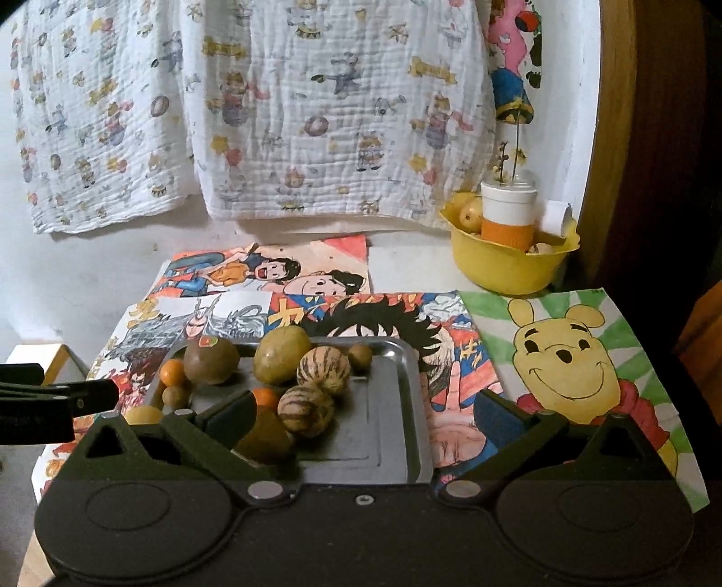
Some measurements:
Q: Which is nearer in depth, the surface at x=470, y=103 or the surface at x=220, y=347?
A: surface at x=220, y=347
Q: Estimate how far from the lens the surface at x=424, y=478 is. Give it in centimetres.
A: 24.9
Q: Is the surface at x=563, y=521 or is the surface at x=588, y=144 the farther one from the camera?
A: surface at x=588, y=144
Q: between the surface at x=515, y=426 and the surface at x=254, y=197 which is further from camera
A: surface at x=254, y=197
Q: The surface at x=515, y=426 and the surface at x=470, y=103: distance? Give it in centimetres.
A: 47.8
